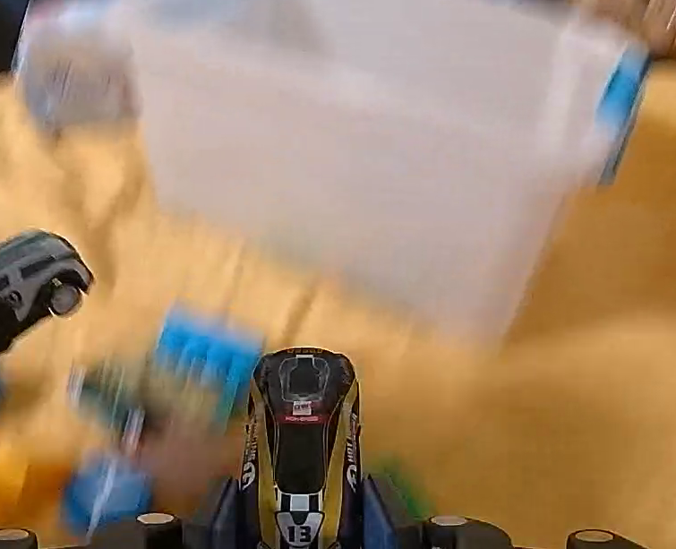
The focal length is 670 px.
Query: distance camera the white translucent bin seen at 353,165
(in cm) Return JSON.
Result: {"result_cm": 31.8}
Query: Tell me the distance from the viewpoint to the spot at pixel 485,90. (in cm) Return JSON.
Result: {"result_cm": 42.4}
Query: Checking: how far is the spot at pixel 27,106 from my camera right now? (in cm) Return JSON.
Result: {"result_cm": 50.2}
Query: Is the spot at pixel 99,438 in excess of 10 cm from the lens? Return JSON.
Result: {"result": true}
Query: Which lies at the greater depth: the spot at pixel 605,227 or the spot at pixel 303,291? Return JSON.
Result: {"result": "spot at pixel 605,227"}
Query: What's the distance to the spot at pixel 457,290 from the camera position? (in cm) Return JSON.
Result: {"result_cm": 33.4}
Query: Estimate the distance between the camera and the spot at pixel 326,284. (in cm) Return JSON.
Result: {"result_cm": 38.2}
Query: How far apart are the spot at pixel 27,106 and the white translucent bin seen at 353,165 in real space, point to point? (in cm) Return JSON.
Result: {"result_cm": 33.4}
